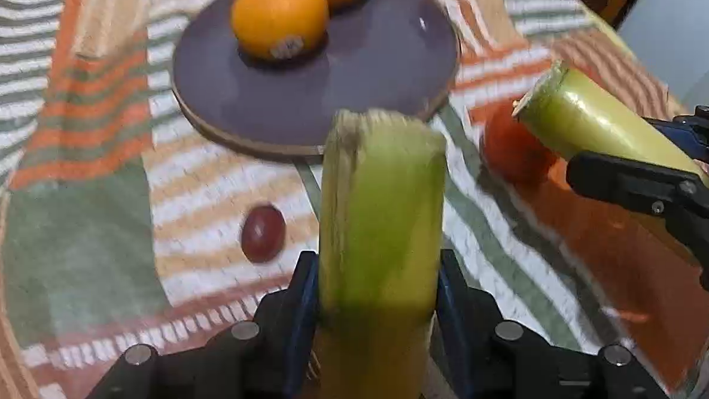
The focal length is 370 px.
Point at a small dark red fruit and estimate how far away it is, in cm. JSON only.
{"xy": [263, 228], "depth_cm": 15.6}
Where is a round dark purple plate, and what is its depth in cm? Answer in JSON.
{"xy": [389, 52], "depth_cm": 24.1}
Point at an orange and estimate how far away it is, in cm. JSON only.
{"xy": [280, 14], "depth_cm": 19.8}
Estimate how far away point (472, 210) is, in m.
0.18
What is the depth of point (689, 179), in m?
0.09
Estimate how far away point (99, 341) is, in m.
0.12
